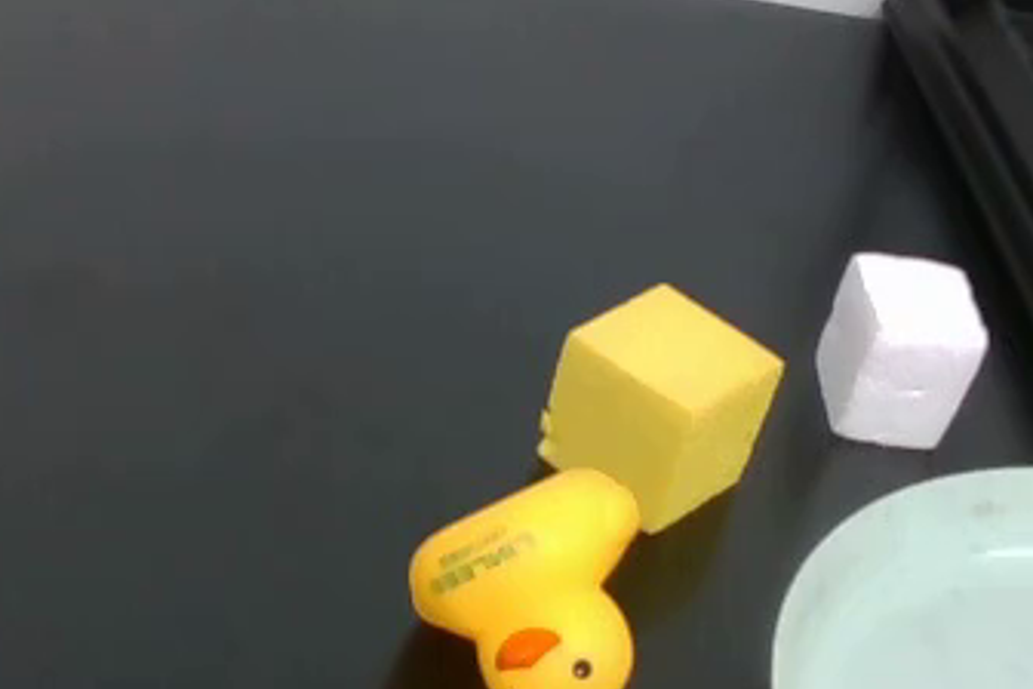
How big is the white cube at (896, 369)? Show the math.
Real span ≈ 4.8 cm
Edges: (878, 442), (924, 260)
Apparent span = √((924 - 878)² + (442 - 260)²) = 188 px
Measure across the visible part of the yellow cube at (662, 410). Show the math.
Real span ≈ 5.2 cm
Edges: (565, 346), (744, 465)
Apparent span = √((744 - 565)² + (465 - 346)²) = 215 px
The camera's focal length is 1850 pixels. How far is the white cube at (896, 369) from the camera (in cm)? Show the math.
Distance = focal length × real span / apparent span = 1850 × 4.8 / 188 = 47.2 cm
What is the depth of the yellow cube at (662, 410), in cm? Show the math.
Distance = focal length × real span / apparent span = 1850 × 5.2 / 215 = 44.7 cm
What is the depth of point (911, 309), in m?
0.457
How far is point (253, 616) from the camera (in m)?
0.385
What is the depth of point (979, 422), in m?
0.488
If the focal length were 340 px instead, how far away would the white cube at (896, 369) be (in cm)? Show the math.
Distance = focal length × real span / apparent span = 340 × 4.8 / 188 = 8.7 cm
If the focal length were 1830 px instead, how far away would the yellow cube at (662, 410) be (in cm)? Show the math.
Distance = focal length × real span / apparent span = 1830 × 5.2 / 215 = 44.3 cm
